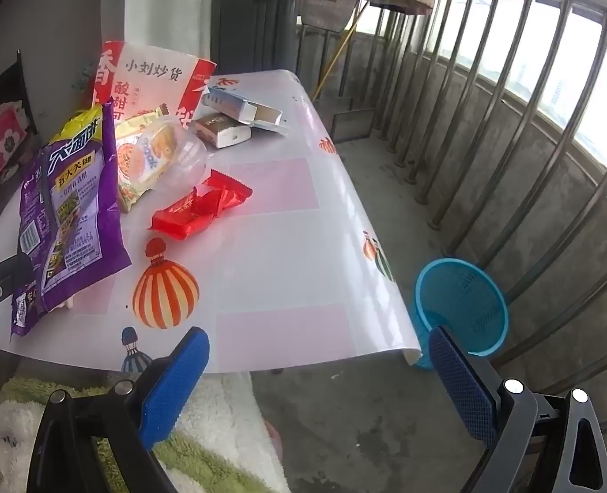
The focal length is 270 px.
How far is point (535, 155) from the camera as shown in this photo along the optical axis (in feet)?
1.82

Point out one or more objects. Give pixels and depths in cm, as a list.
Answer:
- curved metal railing (502, 83): 53.4 cm
- cartoon-printed cloth (277, 247): 23.4 cm
- small blue plastic wastebasket (462, 301): 64.9 cm

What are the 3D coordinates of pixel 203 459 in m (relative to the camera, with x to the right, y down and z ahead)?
(-0.084, 0.169, 0.155)

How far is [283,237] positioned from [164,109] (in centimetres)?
22.8

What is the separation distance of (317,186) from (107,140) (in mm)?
230

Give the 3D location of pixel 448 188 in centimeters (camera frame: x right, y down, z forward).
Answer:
(59.2, -24.4, 97.9)

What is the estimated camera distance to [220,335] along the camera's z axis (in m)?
0.18

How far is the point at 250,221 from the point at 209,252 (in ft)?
0.17

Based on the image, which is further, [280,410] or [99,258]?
[280,410]

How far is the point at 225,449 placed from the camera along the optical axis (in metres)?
0.18

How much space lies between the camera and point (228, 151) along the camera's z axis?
340 millimetres

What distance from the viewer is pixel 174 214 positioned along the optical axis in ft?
0.75

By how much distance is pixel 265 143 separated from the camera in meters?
0.36

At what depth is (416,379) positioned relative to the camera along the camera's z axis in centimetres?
61.2

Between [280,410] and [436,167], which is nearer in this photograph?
[280,410]

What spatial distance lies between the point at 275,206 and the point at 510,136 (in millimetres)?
872

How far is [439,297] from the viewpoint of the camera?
0.69 m

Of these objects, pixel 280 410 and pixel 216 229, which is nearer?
pixel 216 229
